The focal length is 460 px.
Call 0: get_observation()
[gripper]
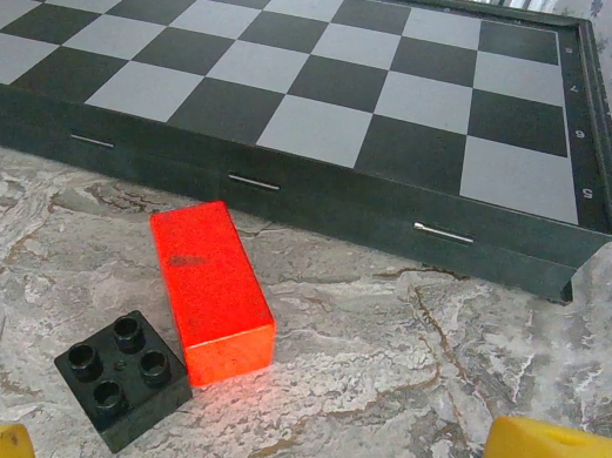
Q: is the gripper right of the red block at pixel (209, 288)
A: yes
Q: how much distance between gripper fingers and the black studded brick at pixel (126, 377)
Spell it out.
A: seven centimetres
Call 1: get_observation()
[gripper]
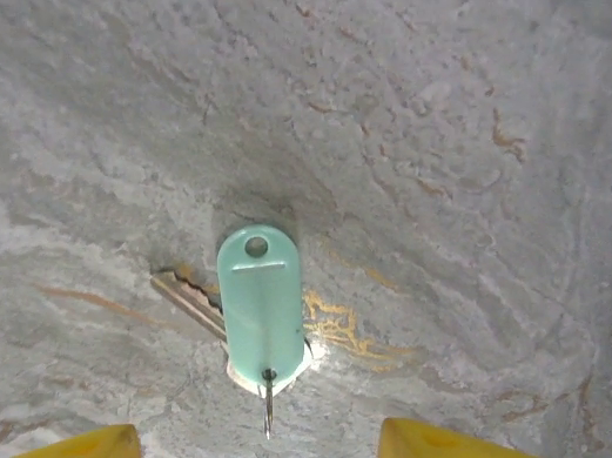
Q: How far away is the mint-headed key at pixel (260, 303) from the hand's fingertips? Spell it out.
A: four centimetres
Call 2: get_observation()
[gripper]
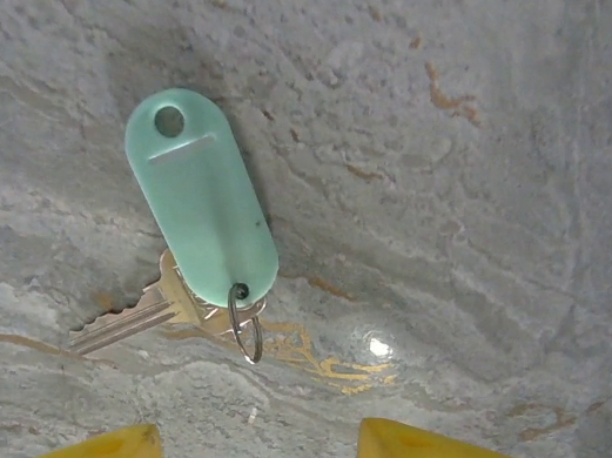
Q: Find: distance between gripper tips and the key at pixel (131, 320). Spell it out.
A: five centimetres
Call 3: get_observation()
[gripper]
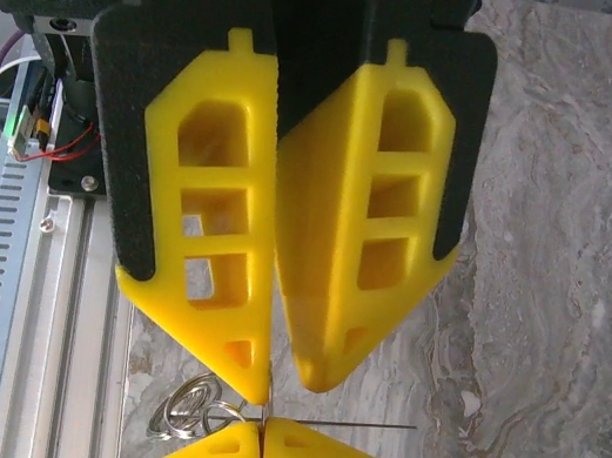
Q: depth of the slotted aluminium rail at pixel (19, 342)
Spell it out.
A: thirty-five centimetres
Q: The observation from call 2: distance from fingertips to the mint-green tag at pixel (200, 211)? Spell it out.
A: five centimetres
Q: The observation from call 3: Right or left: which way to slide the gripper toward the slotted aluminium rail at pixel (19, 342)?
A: left
